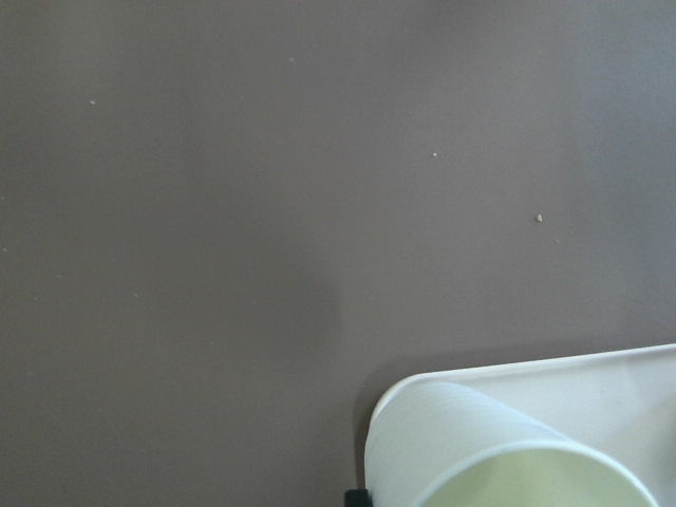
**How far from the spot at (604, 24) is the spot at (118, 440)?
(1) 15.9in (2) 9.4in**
1

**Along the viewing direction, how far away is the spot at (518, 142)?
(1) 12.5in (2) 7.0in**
1

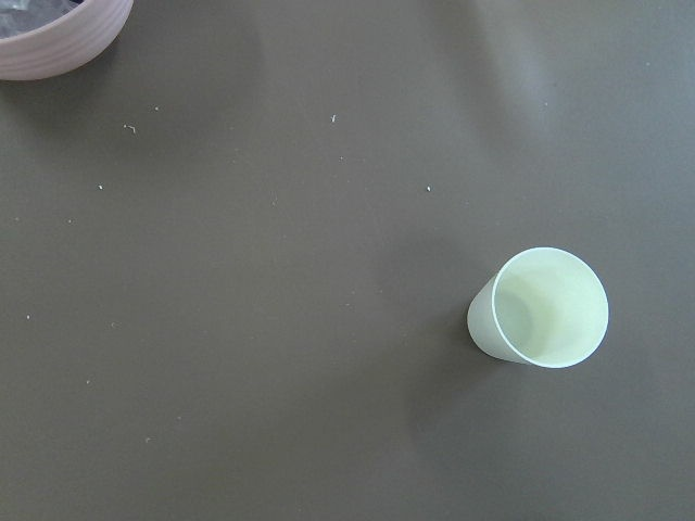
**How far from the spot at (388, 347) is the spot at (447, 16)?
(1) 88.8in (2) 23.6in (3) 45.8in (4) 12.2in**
4

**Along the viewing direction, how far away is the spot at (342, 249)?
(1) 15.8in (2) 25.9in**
1

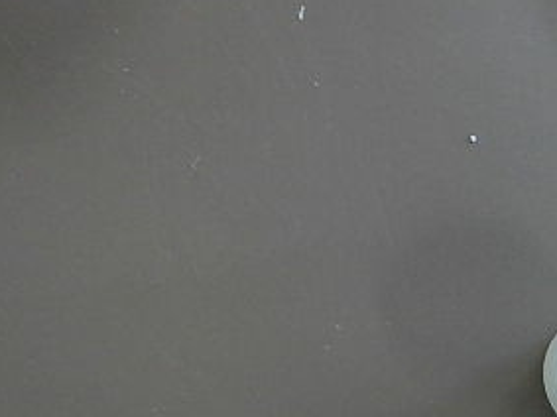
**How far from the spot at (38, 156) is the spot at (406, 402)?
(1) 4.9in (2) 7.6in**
2

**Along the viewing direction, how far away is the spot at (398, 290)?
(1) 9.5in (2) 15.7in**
2

